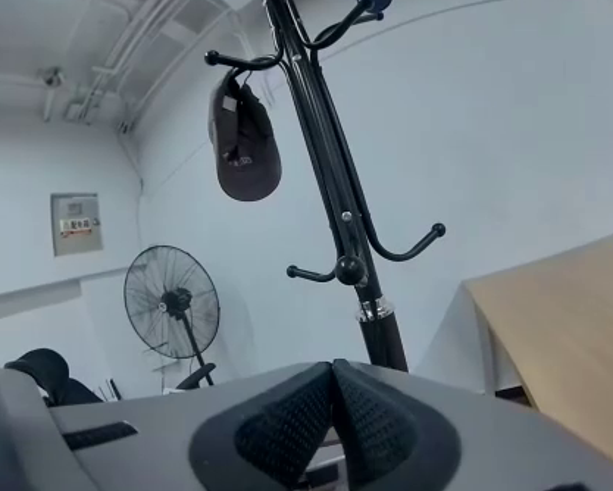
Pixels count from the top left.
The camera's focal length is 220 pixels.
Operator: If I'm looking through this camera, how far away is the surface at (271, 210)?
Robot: 1425mm
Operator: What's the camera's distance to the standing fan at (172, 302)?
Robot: 1484mm
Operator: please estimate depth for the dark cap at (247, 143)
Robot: 470mm
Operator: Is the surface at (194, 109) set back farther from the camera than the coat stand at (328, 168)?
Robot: yes
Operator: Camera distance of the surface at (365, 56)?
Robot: 1091mm
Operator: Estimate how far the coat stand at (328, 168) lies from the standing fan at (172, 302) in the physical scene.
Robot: 1635mm
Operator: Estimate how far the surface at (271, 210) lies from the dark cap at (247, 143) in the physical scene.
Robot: 960mm
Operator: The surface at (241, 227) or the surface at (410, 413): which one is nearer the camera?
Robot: the surface at (410, 413)
